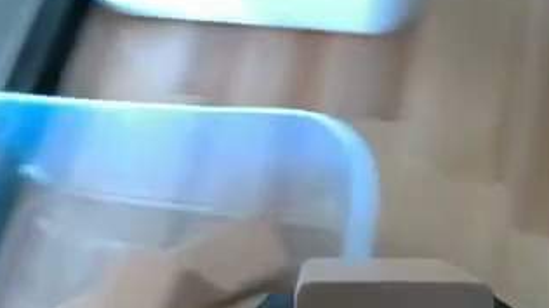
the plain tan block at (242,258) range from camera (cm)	22.9
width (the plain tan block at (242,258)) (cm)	4.1
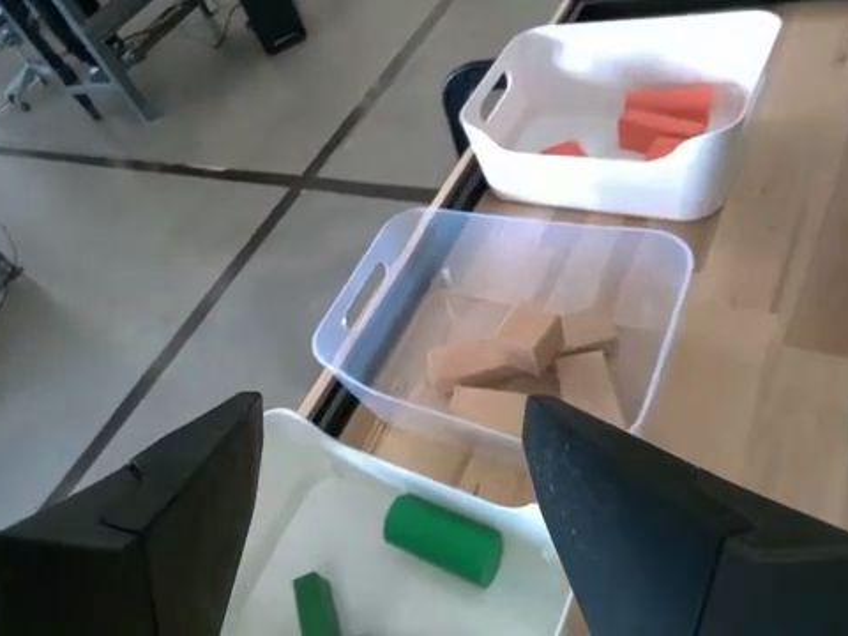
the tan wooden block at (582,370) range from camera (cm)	35.6
